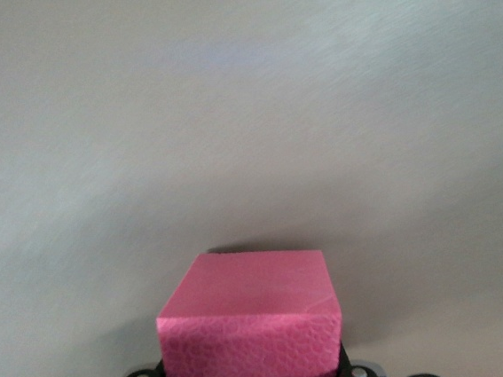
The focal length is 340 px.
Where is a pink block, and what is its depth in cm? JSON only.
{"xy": [249, 324], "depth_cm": 10.6}
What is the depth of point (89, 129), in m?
0.154
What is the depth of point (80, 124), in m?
0.153
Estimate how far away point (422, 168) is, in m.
0.156
